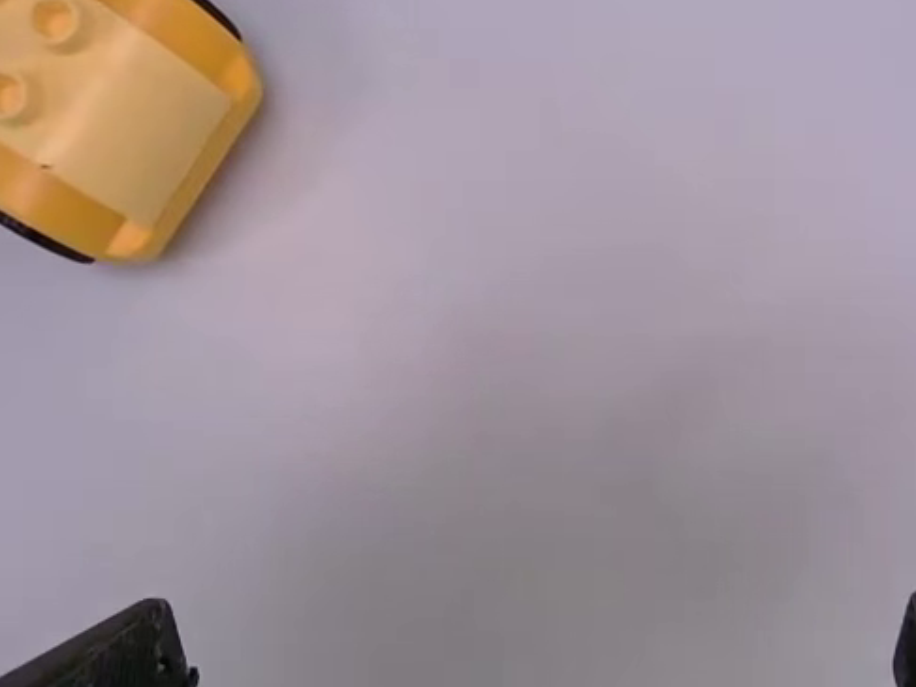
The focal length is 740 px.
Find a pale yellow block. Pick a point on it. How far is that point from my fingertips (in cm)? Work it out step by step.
Where the fingertips would meet: pixel (541, 638), depth ≈ 9.5 cm
Pale yellow block: pixel (38, 66), depth ≈ 13.3 cm
Ahead = object depth − fingertip depth = 13.3 − 9.5 = 3.8 cm
Right of the fingertips ≈ -9.1 cm
Down from the fingertips ≈ -9.0 cm
Distance = √(ahead² + right² + down²) = √(3.8² + (-9.1)² + (-9.0)²) = 13.4 cm
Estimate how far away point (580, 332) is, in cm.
17.8
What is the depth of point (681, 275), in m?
0.180
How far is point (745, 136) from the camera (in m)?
0.181
